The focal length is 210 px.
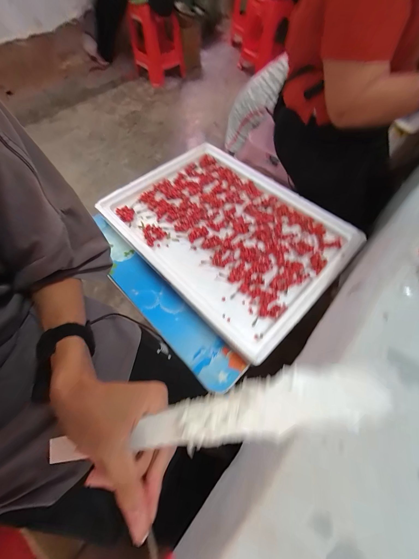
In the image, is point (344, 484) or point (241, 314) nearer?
point (344, 484)

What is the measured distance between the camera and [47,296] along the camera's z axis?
294 mm

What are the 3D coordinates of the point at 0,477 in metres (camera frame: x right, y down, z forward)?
(-0.258, 0.244, 0.265)

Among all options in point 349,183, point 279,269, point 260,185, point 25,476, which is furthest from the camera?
point 349,183

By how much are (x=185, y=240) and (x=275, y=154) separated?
52.7 cm

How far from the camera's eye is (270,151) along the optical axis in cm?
81.3

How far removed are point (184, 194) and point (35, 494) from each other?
2.257 ft

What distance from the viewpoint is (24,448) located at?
282 mm

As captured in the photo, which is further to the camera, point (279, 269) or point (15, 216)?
point (279, 269)

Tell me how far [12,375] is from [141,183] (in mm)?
572

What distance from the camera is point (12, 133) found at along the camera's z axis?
18.5cm

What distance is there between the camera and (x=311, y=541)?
0.647 feet

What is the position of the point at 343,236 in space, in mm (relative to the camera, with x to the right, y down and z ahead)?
(355, -115, 569)

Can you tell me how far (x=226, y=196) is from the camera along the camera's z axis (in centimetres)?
66.1

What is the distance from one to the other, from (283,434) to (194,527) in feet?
0.972

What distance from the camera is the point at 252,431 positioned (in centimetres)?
14.9

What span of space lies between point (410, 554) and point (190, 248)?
0.550 meters

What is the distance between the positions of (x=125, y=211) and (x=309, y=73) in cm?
62.3

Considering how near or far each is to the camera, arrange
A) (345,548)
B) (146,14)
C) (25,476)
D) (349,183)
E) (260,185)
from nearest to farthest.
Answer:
(345,548) → (25,476) → (260,185) → (349,183) → (146,14)

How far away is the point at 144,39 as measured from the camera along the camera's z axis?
1.834 metres

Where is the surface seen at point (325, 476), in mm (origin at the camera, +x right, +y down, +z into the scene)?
(121, 204, 223)

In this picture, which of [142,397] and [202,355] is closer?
[142,397]

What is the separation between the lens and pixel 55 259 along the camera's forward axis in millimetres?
262
